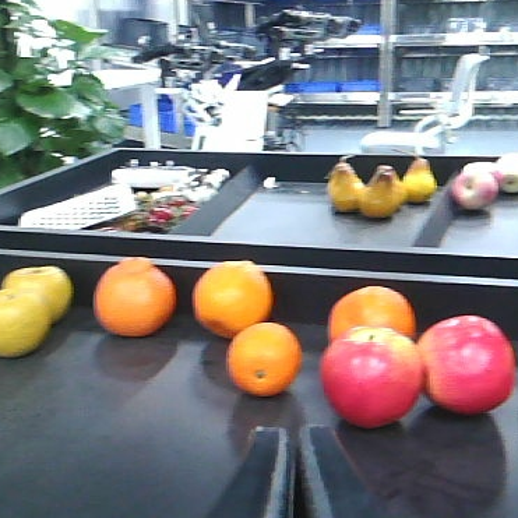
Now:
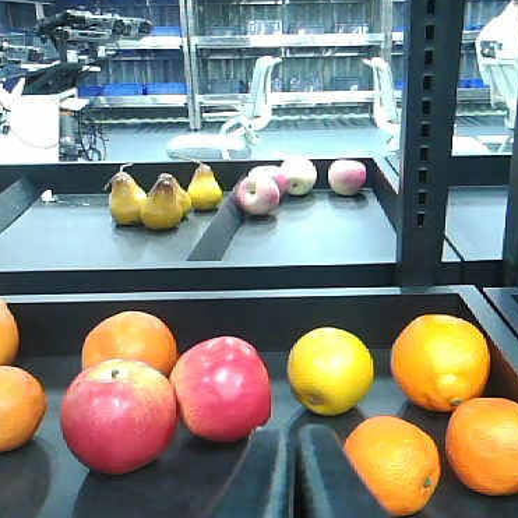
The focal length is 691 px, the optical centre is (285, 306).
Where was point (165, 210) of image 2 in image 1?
[382, 200]
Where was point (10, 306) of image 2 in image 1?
[266, 274]
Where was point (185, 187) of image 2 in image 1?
[401, 179]
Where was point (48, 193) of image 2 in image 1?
[271, 180]
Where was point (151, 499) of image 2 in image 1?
[398, 453]
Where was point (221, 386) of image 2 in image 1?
[468, 360]
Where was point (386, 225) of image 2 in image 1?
out of view
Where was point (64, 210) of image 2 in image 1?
[285, 196]
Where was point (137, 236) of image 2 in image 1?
[354, 223]
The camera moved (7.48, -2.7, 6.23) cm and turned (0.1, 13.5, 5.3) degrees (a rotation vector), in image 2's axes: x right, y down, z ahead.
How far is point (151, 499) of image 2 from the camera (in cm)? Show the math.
In image 1: (398, 453)
Lens distortion: small
Without the rotation = (398, 453) rotated by (-0.1, -13.5, -5.3) degrees = (247, 449)
Parallax in x = 247 - 151 = 96 px
Pixels from centre = 247 - 285 = -38 px
Depth = (focal length × move right - pixels from centre × move ahead) / parallax = (691 × 7.48 - (-38) × 6.23) / 96 = (5168.68 - (-236.74)) / 96 = 5405.42 / 96 = 56.3 cm
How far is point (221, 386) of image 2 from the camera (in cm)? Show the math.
In image 1: (468, 360)
Lens distortion: small
Without the rotation = (468, 360) rotated by (-0.1, -13.5, -5.3) degrees = (305, 350)
Parallax in x = 305 - 221 = 84 px
Pixels from centre = 305 - 285 = 20 px
Depth = (focal length × move right - pixels from centre × move ahead) / parallax = (691 × 7.48 - 20 × 6.23) / 84 = (5168.68 - 124.6) / 84 = 5044.08 / 84 = 60.0 cm
